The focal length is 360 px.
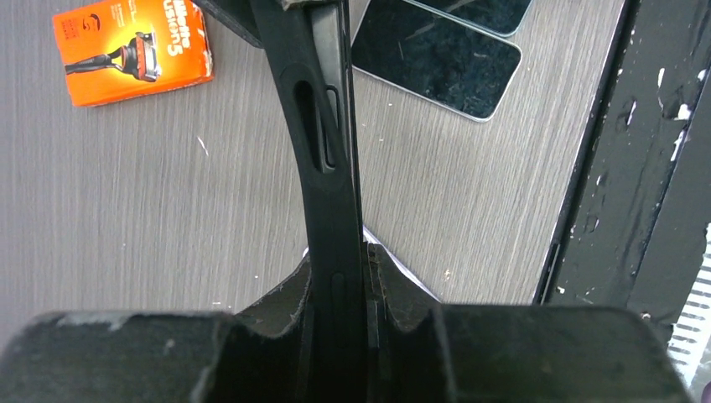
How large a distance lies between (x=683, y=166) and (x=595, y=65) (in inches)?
4.29

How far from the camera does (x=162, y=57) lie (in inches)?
15.03

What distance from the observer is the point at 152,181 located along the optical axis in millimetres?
432

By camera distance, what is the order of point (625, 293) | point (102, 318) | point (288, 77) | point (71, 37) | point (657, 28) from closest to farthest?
point (102, 318) < point (288, 77) < point (657, 28) < point (625, 293) < point (71, 37)

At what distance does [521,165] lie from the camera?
0.329 metres

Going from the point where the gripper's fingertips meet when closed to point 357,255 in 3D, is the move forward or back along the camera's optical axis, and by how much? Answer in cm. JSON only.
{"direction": "back", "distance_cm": 6.9}

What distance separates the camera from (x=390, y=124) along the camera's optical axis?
0.352 m

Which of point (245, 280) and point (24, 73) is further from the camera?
point (24, 73)

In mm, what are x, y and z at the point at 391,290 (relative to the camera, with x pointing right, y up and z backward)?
(9, -22, -90)

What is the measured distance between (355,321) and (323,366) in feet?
0.046

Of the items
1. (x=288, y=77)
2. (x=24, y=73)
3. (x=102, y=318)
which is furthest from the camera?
(x=24, y=73)

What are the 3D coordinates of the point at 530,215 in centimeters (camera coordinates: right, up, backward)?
(16.2, -1.2, -33.4)

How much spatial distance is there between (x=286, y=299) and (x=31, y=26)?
57.4 cm

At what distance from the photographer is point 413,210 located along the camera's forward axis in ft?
1.179

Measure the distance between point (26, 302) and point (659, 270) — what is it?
0.771 m

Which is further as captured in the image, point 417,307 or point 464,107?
point 464,107

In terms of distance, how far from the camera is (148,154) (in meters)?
0.428

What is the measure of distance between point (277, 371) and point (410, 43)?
329mm

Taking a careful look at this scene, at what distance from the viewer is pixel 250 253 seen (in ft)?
1.355

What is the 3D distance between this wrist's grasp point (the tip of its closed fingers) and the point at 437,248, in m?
0.228

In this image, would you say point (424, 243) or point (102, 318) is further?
point (424, 243)

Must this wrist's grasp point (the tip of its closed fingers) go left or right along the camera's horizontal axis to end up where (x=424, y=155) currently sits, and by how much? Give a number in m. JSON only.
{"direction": "right", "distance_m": 0.070}

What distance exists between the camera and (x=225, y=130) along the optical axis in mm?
397

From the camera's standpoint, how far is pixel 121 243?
1.505 ft

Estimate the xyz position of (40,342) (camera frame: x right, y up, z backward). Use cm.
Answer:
(-2.8, -1.2, -3.2)

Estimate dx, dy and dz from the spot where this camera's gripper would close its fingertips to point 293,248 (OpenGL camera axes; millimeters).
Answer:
(-65, -33, -249)

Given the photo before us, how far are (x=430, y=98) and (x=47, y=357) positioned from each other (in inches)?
13.17
